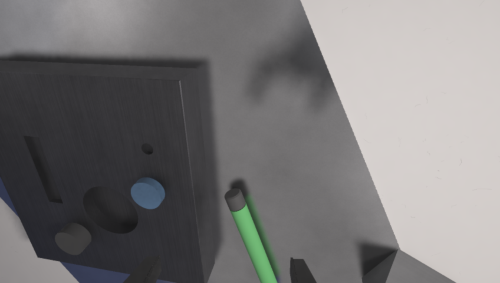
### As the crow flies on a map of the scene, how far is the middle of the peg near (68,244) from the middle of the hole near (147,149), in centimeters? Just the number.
12.6

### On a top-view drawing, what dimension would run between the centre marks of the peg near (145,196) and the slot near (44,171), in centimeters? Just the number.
9.1

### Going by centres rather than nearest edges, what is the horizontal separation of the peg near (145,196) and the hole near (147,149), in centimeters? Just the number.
3.6

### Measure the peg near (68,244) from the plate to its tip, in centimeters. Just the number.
1.2

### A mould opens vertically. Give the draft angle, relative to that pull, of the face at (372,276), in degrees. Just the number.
0

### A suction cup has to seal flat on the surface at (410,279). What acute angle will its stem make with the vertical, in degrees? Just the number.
45

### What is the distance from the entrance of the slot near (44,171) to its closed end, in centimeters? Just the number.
0.4

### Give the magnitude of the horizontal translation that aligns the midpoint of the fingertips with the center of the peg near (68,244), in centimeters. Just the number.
18.0

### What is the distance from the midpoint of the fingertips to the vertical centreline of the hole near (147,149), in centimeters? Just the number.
7.7

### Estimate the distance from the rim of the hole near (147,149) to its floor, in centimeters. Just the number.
0.4

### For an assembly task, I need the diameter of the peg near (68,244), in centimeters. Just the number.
2.6

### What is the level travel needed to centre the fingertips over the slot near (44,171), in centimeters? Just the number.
17.2

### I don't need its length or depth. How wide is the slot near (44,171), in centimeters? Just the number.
1.4

